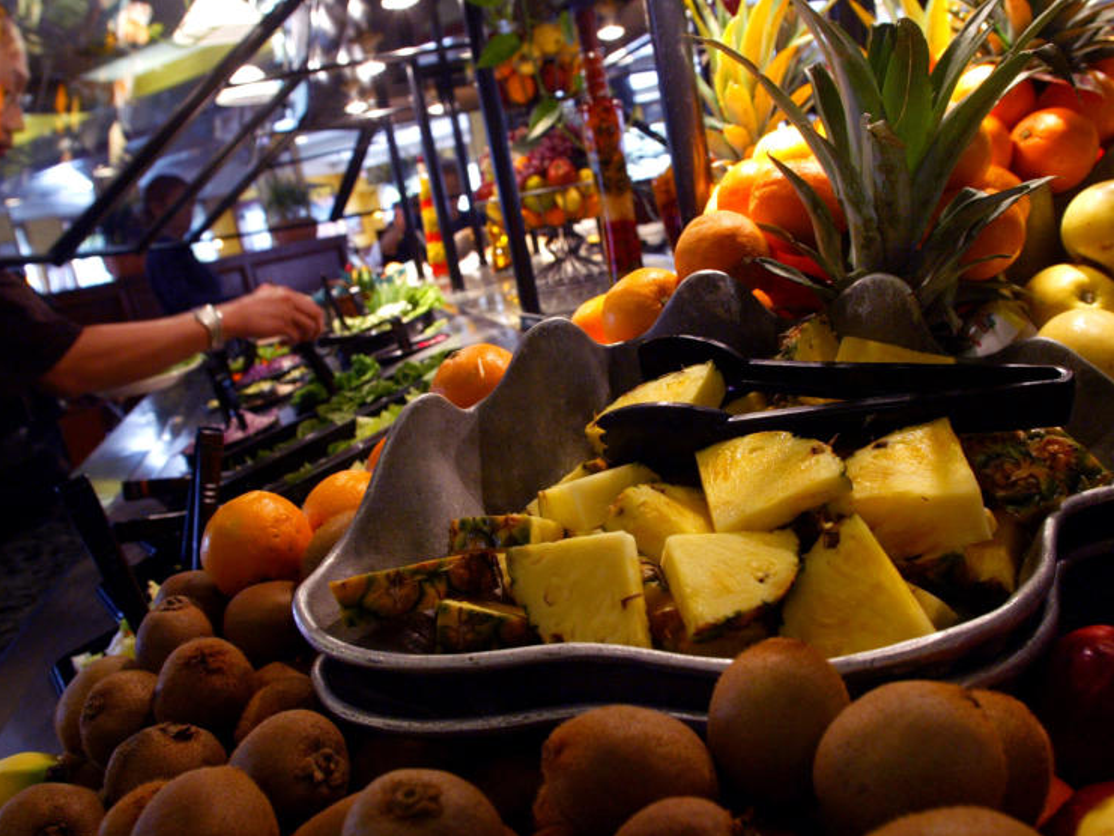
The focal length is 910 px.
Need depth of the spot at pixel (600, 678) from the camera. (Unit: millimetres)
Roughly 335 millimetres.
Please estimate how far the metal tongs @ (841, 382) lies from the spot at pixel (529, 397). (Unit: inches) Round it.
Roughly 7 inches.
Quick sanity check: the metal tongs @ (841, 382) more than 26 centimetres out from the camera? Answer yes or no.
Yes.
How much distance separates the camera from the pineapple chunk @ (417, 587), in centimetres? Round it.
Roughly 39 centimetres.
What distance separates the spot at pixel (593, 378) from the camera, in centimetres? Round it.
Roughly 57 centimetres.
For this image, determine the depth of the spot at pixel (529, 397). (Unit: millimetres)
Roughly 543 millimetres.
